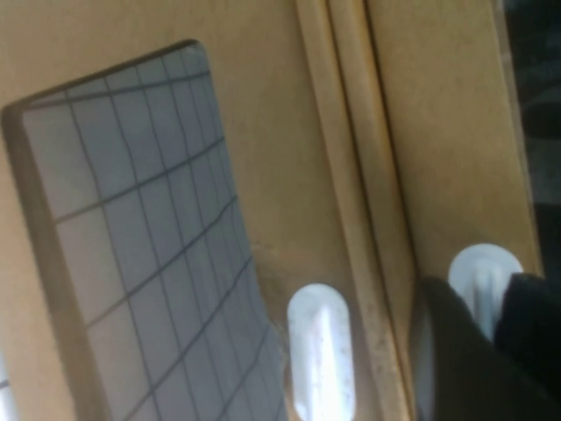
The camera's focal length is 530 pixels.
In this image, the depth of the surface at (487, 393) is roughly 6 centimeters.
In this image, the depth of the surface at (436, 340) is roughly 8 centimeters.
In this image, the depth of the surface at (521, 290) is roughly 11 centimeters.
In this image, the depth of the surface at (428, 277) is roughly 12 centimeters.
In this image, the depth of the surface at (485, 304) is roughly 11 centimeters.
